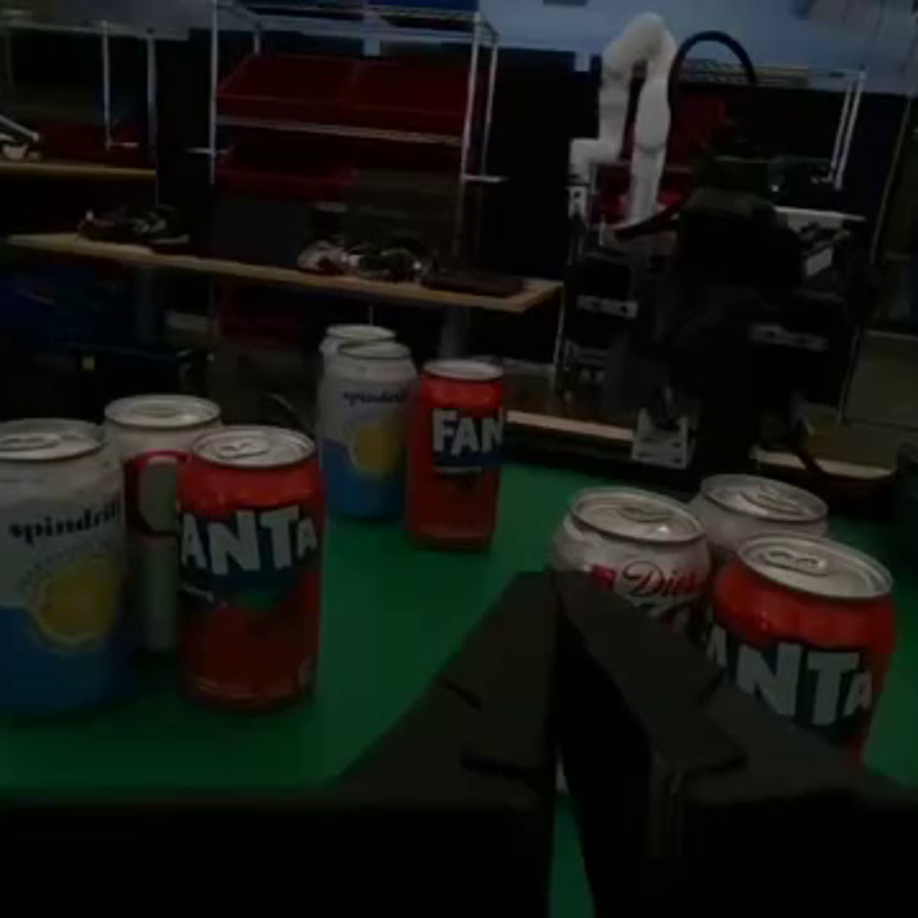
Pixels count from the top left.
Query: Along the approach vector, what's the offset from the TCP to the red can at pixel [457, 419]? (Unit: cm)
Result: 42.7
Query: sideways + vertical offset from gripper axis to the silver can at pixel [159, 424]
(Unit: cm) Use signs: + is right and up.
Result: -15.6, -5.8
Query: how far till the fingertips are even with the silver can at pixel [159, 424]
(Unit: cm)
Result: 27.3
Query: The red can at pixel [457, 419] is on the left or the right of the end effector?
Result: left
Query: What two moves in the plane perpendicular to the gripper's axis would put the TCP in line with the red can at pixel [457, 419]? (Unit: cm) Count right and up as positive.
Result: -1.8, -10.1
